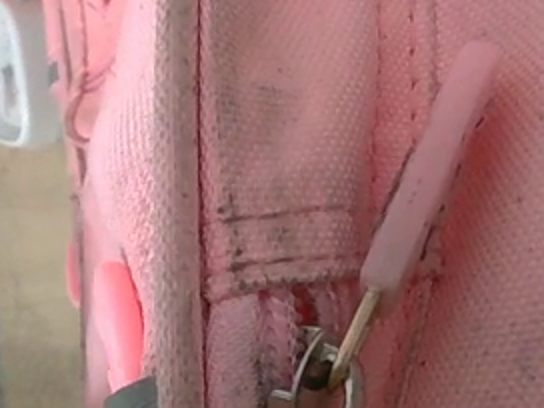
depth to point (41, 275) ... 56.7 centimetres.
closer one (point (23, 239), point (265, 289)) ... Point (265, 289).
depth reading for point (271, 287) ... 8.3 centimetres.
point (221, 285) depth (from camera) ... 8.0 centimetres.
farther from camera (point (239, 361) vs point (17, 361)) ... Point (17, 361).
